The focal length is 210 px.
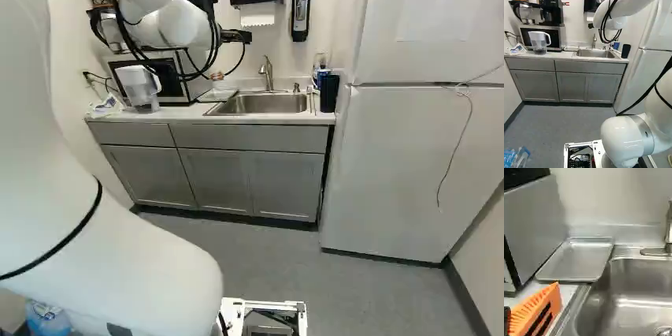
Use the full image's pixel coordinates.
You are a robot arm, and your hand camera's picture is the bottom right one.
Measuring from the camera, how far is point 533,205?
790mm

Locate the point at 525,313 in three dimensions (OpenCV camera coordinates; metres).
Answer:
(-0.039, 0.039, 0.152)

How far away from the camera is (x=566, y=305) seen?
0.677 metres

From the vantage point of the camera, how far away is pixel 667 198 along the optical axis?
82.5cm

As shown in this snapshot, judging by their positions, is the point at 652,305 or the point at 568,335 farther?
the point at 652,305

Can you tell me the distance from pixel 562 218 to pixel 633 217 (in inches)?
13.06

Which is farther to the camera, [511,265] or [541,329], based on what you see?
[511,265]

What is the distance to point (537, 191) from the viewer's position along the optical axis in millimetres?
807

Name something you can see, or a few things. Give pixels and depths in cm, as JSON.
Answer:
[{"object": "microwave", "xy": [537, 222], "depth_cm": 83.1}]

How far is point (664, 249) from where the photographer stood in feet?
2.734

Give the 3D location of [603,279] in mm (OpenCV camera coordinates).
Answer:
(64, 106, 813)

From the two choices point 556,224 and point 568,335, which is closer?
point 568,335

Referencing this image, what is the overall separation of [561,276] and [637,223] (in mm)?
406

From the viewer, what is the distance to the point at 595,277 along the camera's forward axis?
736mm

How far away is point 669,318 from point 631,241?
37.3cm

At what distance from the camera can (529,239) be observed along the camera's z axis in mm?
794

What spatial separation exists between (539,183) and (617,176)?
0.303 metres

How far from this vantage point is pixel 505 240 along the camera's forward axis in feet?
2.213
